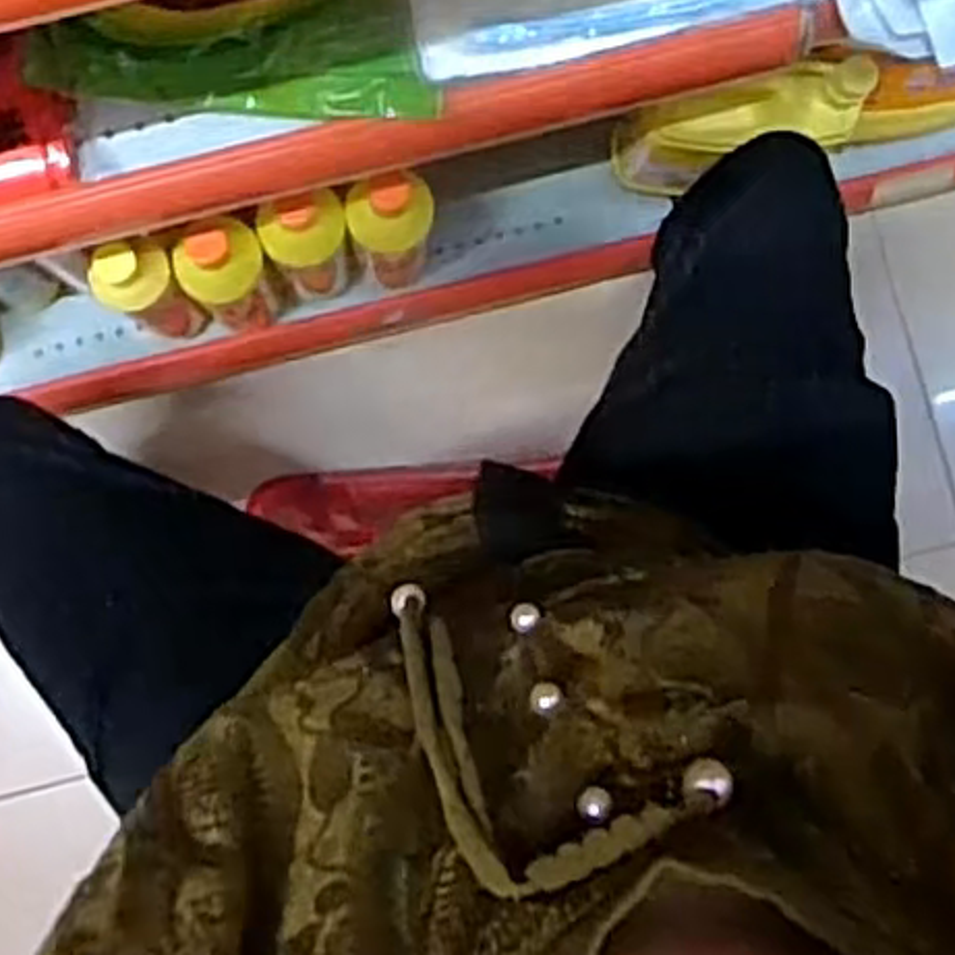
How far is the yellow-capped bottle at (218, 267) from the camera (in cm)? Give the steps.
Edge pixels: (204, 221), (241, 330)
Real span ~ 8.5 cm
Span in pixels = sqrt((241 - 204)**2 + (330 - 221)**2) = 115 px
Focal length ~ 1280 px
Distance = focal length * real span / span in pixels = 1280 * 8.5 / 115 = 94.6 cm
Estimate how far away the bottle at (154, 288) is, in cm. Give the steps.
Edge pixels: (89, 254), (206, 326)
Real span ~ 10.1 cm
Span in pixels = sqrt((206 - 89)**2 + (326 - 254)**2) = 137 px
Distance = focal length * real span / span in pixels = 1280 * 10.1 / 137 = 94.4 cm
